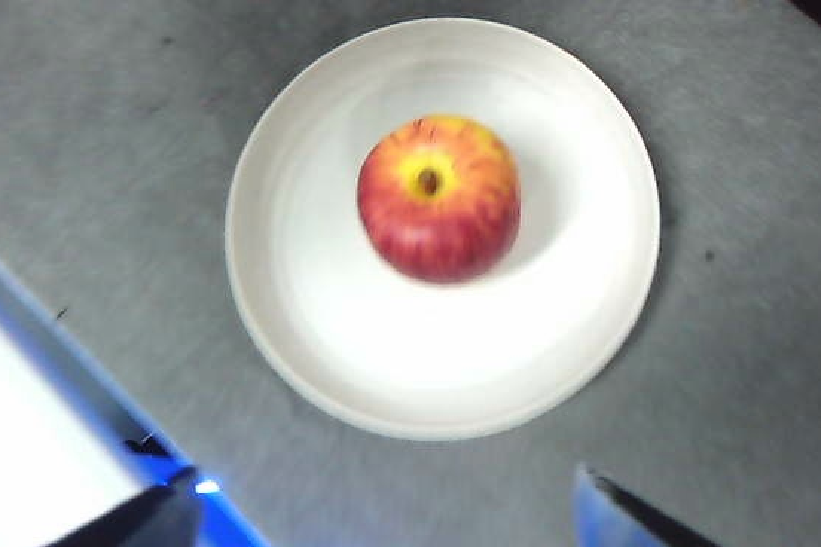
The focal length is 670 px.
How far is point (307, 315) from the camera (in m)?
0.332
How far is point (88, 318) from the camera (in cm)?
35.1
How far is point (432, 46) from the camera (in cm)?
32.4
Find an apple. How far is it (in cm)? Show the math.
Pixel: (436, 199)
Endpoints: (438, 115), (438, 283)
Apparent size = 283 - 115 = 168 px
Actual size: about 6.8 cm
Distance = focal length * actual size / apparent size = 670 * 6.8 / 168 = 27.1 cm
